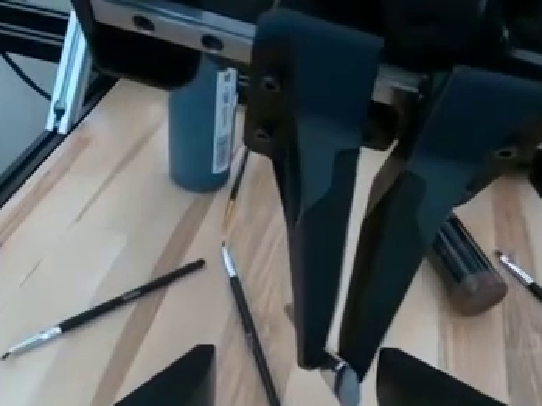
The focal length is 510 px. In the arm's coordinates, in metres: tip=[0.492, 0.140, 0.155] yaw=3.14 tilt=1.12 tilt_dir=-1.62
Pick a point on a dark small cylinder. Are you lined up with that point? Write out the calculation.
Dark small cylinder: pixel (458, 260)
Spot straight below the gripper: below the image
Error right in the image ≈ 0.139 m
Error up in the image ≈ 0.175 m
Image right, in the arm's axes = (cos(yaw), sin(yaw)) = (cos(3.14), sin(3.14)) = (-1.000, 0.002)
Image up, in the arm's axes = (-sin(yaw), cos(yaw)) = (-0.002, -1.000)
Move = error right × image right + error up × image up = 0.139 × (-1.000, 0.002) + 0.175 × (-0.002, -1.000) = (-0.139, -0.175) m
Target = tip + move = (0.492, 0.140) + (-0.139, -0.175) = (0.353, -0.035) m
Length of the move = √((-0.139)² + (-0.175)²) = 0.223 m
Lined up (within 0.02 m)? 0.223 ≥ 0.02, so no
